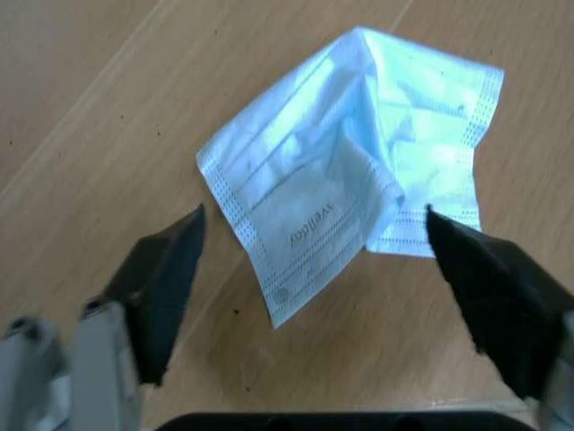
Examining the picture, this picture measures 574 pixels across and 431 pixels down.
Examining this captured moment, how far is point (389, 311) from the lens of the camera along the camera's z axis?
146mm

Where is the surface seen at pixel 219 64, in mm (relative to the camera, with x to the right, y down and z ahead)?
(-43, -77, 193)

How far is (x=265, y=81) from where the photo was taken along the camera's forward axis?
0.18 metres

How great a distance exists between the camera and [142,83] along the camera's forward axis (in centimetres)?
19.7

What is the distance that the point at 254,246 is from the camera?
15.6 cm

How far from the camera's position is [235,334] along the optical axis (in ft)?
0.50

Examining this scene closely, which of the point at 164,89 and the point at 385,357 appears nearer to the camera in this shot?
the point at 385,357

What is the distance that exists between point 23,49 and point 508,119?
33.5 cm

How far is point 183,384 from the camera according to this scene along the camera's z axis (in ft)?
0.49

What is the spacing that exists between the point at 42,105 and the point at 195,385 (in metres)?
0.19

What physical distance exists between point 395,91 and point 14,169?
248 mm

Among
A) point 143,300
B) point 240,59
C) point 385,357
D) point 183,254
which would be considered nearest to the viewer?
point 143,300

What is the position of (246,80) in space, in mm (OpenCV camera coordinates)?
(-24, -67, 187)

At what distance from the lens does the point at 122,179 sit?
0.596 feet

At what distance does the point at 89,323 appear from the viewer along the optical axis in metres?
0.07

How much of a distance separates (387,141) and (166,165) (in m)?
0.13

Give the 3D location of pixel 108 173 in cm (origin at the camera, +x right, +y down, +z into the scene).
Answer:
(-11.3, -2.1, 18.4)

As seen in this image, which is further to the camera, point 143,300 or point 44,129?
point 44,129

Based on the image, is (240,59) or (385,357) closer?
(385,357)

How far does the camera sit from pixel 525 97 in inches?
6.39

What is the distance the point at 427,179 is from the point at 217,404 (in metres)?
0.14

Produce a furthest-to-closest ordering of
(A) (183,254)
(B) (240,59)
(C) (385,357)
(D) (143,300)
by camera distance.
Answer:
(B) (240,59) > (C) (385,357) > (A) (183,254) > (D) (143,300)

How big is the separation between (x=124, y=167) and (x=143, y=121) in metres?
0.03
